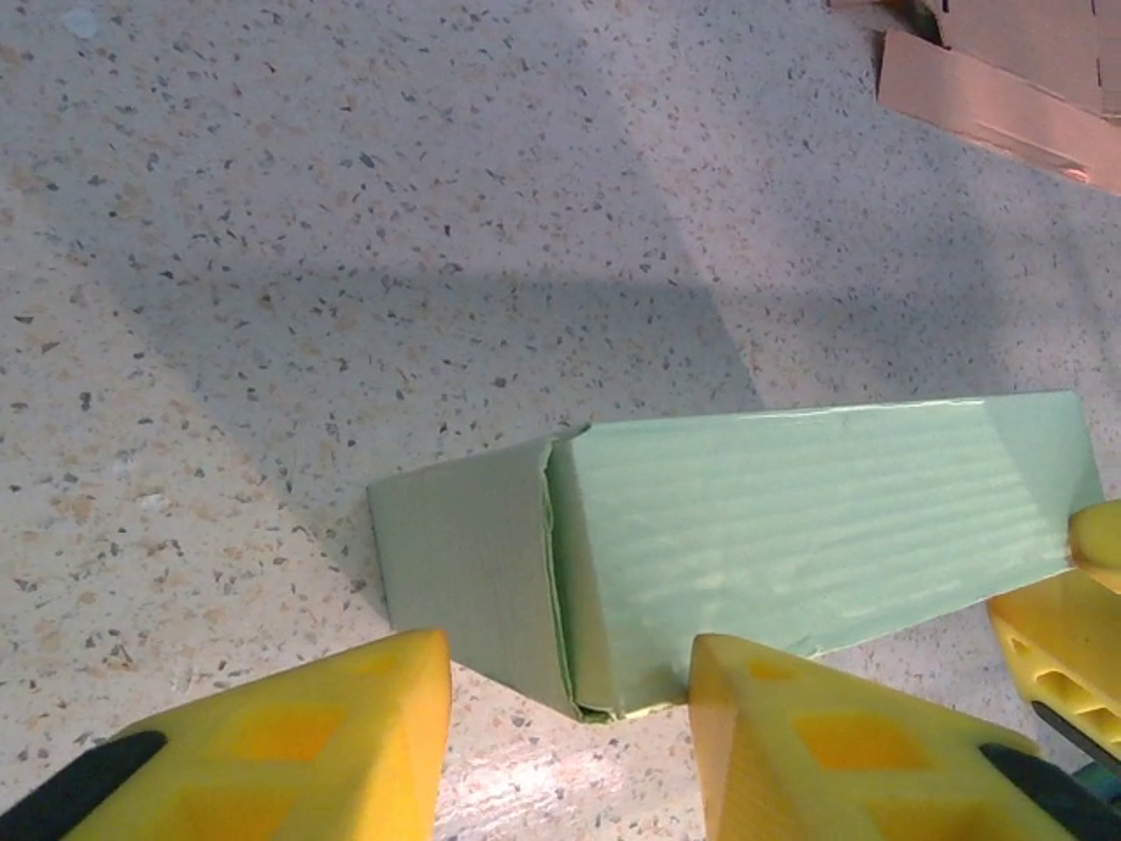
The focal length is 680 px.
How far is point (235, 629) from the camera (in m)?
0.163
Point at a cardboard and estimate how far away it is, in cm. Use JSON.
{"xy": [573, 556], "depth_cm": 9.2}
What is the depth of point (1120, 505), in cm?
14.9
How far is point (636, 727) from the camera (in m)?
0.210
